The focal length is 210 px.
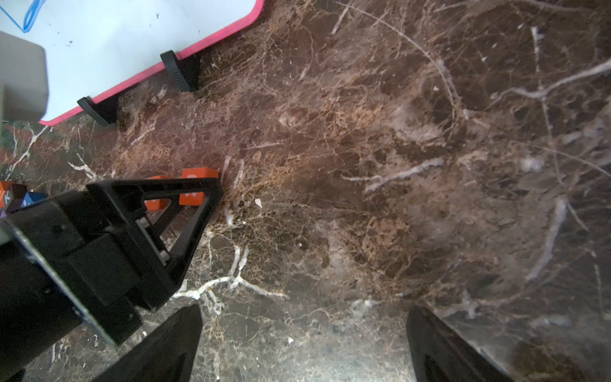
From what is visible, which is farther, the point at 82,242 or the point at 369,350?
the point at 369,350

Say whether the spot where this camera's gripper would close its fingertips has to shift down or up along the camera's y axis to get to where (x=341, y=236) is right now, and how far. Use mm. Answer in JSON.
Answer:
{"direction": "up", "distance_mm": 25}

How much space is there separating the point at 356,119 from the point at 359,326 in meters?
0.128

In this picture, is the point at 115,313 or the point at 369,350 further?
the point at 369,350

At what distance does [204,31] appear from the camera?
185 mm

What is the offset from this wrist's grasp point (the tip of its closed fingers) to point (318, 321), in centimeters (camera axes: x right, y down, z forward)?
(1.1, 2.8, 4.9)

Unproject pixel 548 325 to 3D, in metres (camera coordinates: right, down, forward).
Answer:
(0.118, 0.058, 0.102)

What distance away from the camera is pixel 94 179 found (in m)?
0.271

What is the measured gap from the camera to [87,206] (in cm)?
9.8

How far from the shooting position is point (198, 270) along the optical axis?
0.190 metres

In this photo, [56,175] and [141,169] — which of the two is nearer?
[141,169]

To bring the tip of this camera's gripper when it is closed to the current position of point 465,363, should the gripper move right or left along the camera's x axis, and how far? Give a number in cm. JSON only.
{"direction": "right", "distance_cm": 4.7}

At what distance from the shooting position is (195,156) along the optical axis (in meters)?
0.208

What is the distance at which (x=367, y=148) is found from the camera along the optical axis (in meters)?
0.146

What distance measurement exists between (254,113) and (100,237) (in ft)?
0.440

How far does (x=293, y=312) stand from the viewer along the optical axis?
0.152 meters

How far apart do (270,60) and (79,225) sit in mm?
169

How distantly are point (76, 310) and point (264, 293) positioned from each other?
10.1 cm

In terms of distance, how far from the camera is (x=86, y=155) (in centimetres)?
28.6

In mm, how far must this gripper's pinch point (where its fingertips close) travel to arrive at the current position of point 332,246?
59

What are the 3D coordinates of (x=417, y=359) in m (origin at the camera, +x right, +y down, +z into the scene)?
(0.047, 0.062, 0.086)

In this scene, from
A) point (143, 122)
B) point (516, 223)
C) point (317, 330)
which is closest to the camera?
point (516, 223)

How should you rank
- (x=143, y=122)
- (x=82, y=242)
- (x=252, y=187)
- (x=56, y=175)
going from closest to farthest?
1. (x=82, y=242)
2. (x=252, y=187)
3. (x=143, y=122)
4. (x=56, y=175)

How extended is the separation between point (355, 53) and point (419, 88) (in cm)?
5.3

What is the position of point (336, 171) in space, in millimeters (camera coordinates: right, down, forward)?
(24, -17, 152)

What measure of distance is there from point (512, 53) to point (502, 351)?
5.90 inches

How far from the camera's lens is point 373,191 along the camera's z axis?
0.141 metres
